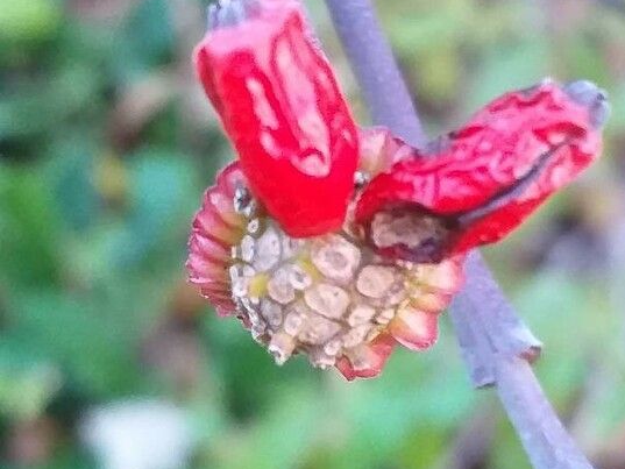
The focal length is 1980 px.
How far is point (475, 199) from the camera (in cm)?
9.7
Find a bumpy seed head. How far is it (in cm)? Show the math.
Location: (313, 286)
Edges: (192, 237), (434, 335)
Size in pixels = √((434 − 192)² + (335 − 237)²) = 261 px
Actual size ≈ 1.4 cm
Depth = focal length × actual size ÷ size in pixels = 1980 × 1.4 ÷ 261 = 10.6 cm
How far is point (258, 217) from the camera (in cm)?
10.6
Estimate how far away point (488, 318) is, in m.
0.106
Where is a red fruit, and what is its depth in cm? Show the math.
Location: (483, 172)
Edges: (369, 242), (604, 100)
Size in pixels = √((604 − 369)² + (242 − 100)²) = 275 px
Actual size ≈ 1.4 cm
Depth = focal length × actual size ÷ size in pixels = 1980 × 1.4 ÷ 275 = 10.1 cm
